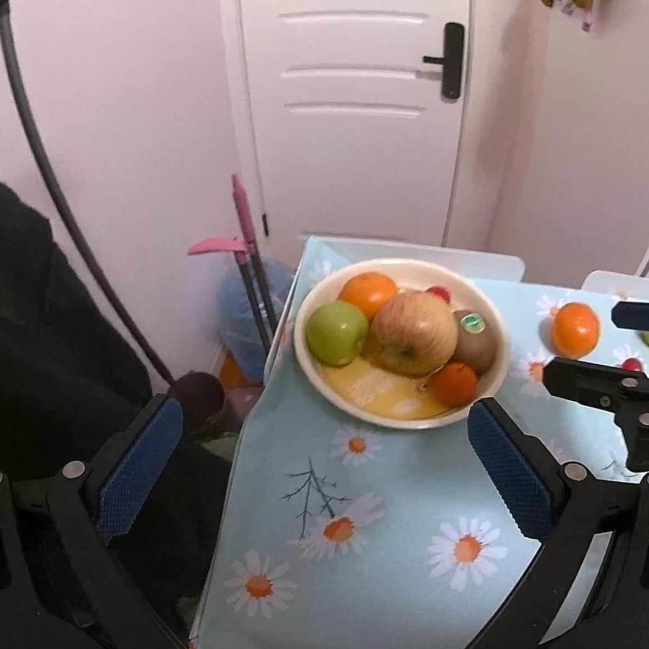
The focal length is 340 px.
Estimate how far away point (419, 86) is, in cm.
93.0
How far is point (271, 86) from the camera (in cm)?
99.9
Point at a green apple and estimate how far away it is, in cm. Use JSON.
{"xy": [336, 330], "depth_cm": 28.0}
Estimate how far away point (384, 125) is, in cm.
105.0
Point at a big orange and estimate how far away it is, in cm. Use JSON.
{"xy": [576, 323], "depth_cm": 28.0}
